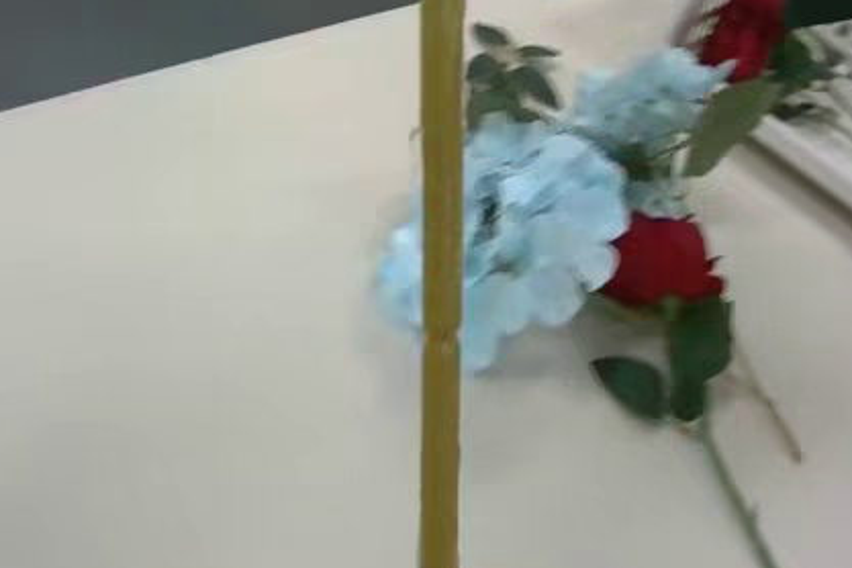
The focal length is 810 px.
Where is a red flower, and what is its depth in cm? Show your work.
Pixel: (748, 29)
Edges: (725, 3), (783, 34)
Apparent size = √((783 − 725)² + (34 − 3)²) = 66 px
Actual size ≈ 6.8 cm
Depth = focal length × actual size / apparent size = 810 × 6.8 / 66 = 83.5 cm
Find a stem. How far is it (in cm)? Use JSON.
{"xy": [748, 519], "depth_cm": 47.2}
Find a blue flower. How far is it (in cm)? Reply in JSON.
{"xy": [538, 219], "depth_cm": 44.8}
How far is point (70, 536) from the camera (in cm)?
34.7
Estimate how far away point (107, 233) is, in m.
0.467
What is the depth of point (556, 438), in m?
0.469
